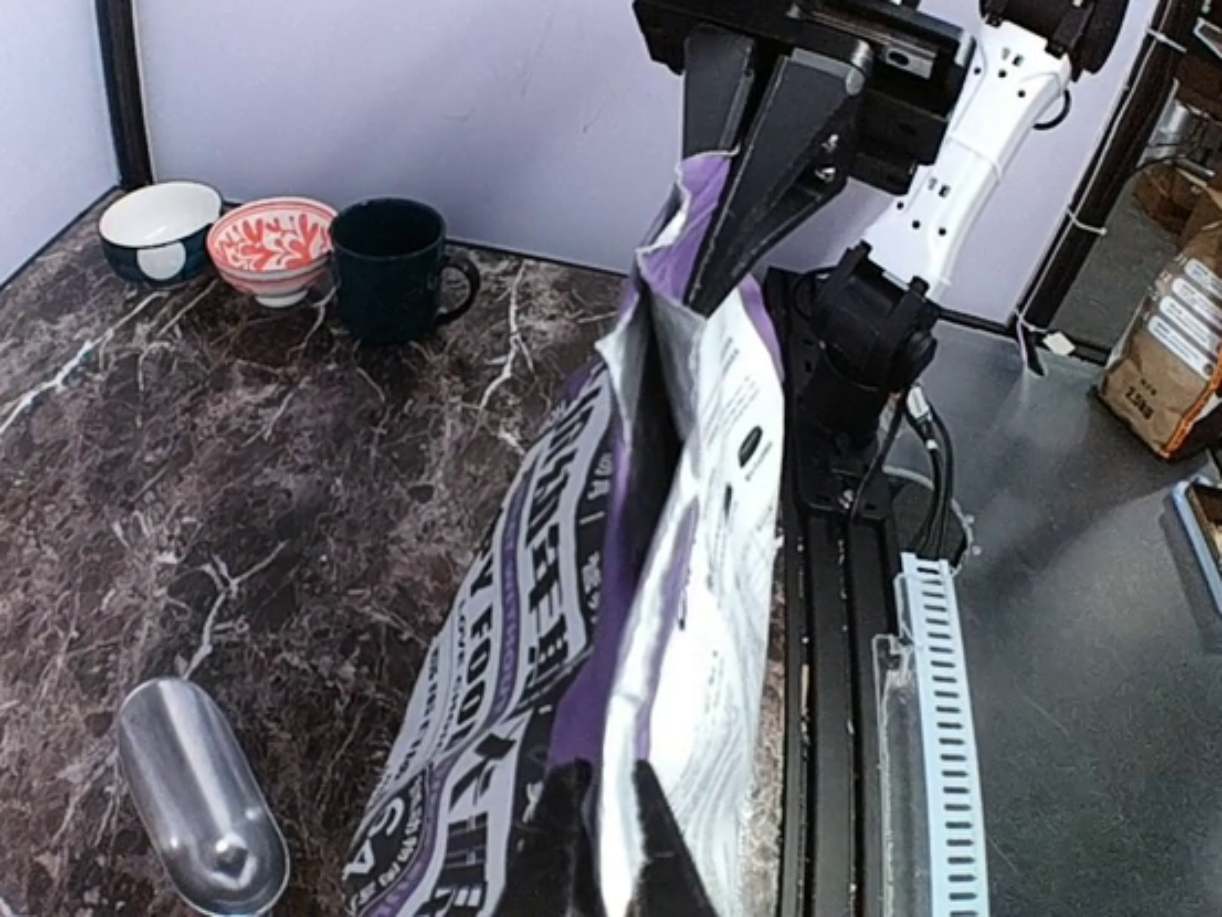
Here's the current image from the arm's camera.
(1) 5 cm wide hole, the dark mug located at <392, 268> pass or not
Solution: nope
